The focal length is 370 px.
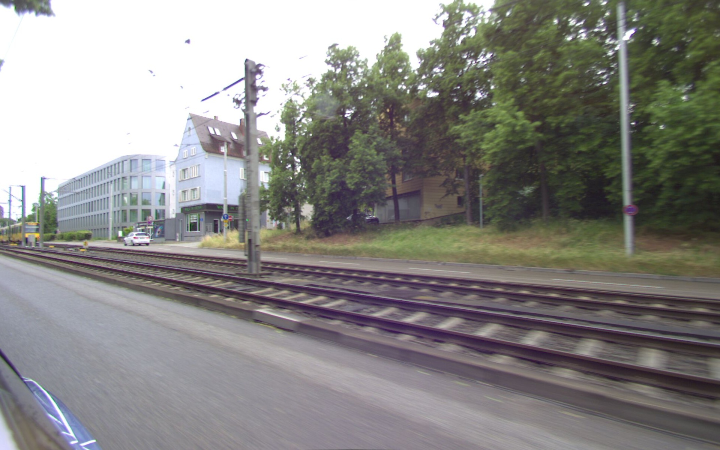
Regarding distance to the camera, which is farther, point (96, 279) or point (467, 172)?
point (467, 172)

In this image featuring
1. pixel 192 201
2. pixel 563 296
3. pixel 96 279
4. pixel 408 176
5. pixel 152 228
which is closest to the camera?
pixel 563 296

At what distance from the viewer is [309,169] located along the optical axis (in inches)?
1314

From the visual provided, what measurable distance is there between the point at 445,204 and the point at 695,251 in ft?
73.4

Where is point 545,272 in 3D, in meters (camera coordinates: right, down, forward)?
(7.94, 1.95, 15.51)

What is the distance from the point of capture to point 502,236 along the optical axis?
20755mm

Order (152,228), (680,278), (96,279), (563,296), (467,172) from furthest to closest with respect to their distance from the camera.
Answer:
(152,228) > (467,172) > (680,278) > (96,279) > (563,296)

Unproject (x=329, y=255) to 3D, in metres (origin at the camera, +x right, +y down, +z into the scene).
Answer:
(-1.68, 2.10, 25.27)

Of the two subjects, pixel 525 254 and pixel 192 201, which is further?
pixel 192 201

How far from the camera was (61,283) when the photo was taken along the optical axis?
11615 millimetres

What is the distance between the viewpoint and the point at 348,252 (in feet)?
79.7

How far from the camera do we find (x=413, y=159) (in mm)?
32845

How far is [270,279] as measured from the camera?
11588mm

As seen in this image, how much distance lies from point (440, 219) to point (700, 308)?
92.3 ft

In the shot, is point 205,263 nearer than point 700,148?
No

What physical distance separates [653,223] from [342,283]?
14.3 meters

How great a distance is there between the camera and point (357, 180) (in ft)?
84.0

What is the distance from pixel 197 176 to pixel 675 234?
165 ft

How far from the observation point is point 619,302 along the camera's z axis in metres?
7.97

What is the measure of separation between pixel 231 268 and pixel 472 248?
37.8 feet

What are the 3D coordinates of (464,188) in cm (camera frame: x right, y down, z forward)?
(888, -277, 3017)

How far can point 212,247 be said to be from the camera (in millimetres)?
36820

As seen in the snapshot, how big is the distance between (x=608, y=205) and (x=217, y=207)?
42.7 m
